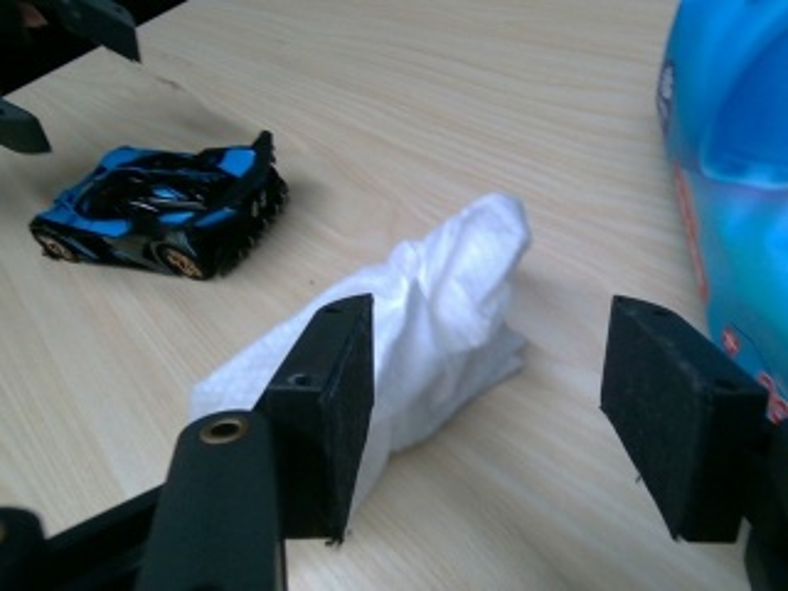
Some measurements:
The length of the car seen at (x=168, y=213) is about 0.13 m.
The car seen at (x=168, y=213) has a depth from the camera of 0.23 m.
